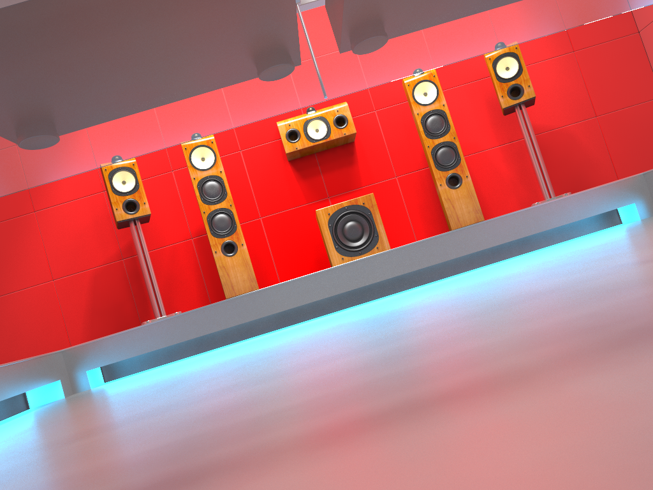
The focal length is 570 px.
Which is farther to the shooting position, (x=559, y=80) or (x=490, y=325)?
(x=559, y=80)

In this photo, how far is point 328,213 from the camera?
3.35 metres

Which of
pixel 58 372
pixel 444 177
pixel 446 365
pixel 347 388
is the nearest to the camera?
pixel 446 365

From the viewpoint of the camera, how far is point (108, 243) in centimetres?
394

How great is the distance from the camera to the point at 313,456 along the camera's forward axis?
59cm

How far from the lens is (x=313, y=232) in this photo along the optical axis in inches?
156

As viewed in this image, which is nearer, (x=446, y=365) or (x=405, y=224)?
(x=446, y=365)

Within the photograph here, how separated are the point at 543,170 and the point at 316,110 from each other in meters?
1.52

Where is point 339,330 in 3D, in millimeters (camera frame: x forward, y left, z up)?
(1995, -46, -303)

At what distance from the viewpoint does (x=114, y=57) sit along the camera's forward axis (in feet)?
2.04

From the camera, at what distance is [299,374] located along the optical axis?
4.03 ft

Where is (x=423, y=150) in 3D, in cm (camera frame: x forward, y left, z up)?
(371, -64, 62)

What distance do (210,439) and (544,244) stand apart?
2952 millimetres

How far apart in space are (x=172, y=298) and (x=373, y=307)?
70.6 inches

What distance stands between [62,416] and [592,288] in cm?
173

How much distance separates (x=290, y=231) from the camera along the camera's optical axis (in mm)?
3962

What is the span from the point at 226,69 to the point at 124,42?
0.54 ft

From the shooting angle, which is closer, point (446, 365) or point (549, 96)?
point (446, 365)

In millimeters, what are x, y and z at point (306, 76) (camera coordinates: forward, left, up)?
(849, 30, 253)

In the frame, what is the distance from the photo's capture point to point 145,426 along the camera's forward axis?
1.15 metres

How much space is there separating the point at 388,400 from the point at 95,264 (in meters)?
3.61

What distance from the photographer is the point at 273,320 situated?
3329mm

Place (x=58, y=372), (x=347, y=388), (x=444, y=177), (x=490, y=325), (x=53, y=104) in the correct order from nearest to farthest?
(x=53, y=104)
(x=347, y=388)
(x=490, y=325)
(x=58, y=372)
(x=444, y=177)
